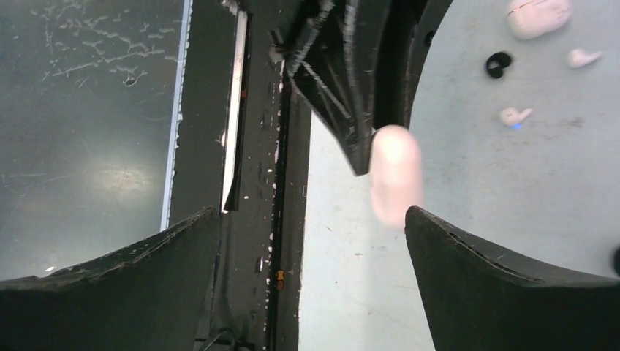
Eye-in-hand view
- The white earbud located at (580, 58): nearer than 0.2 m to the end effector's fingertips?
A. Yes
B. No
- B. No
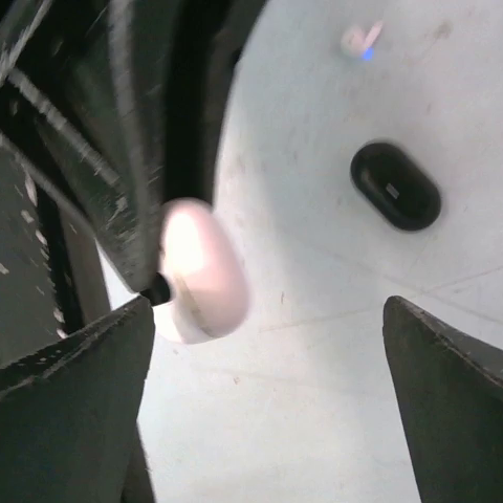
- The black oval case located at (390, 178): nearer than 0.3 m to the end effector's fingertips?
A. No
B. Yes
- B. Yes
